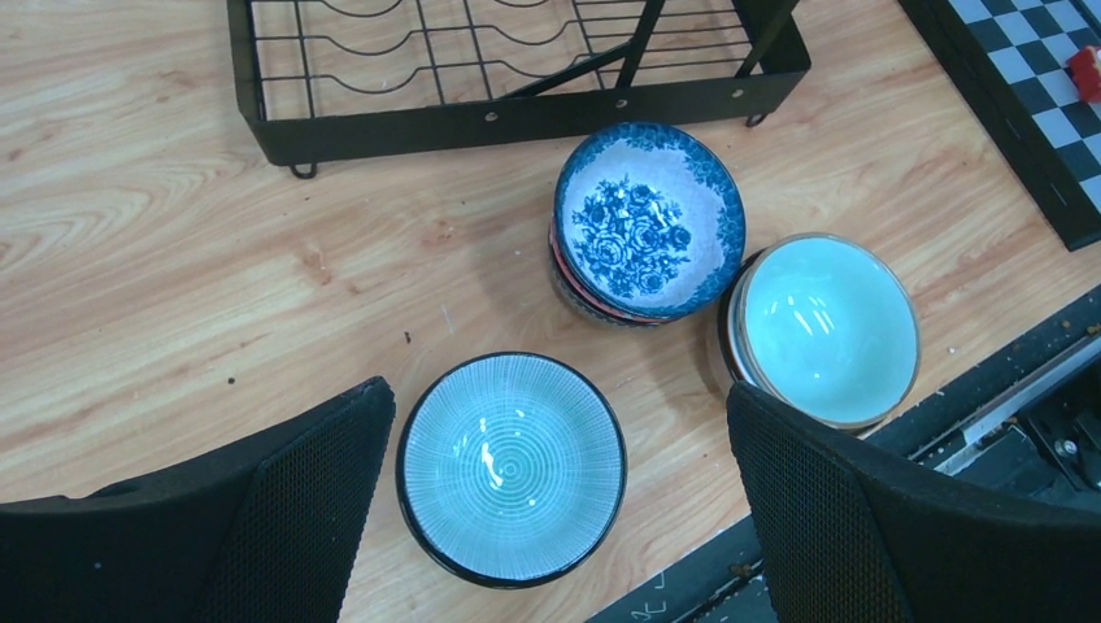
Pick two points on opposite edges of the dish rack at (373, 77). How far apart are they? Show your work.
True size ≈ 40.2 cm
Opposite edges: (236, 88), (792, 88)
Size in the image = 792 − 236 = 556 px
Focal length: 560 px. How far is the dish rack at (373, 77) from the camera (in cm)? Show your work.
Depth = focal length × true size ÷ size in the image = 560 × 40.2 ÷ 556 = 40.5 cm
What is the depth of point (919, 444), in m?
0.420
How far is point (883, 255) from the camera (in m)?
0.466
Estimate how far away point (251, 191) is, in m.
0.390
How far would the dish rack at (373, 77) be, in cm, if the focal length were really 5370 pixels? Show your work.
Depth = focal length × true size ÷ size in the image = 5370 × 40.2 ÷ 556 = 388.3 cm
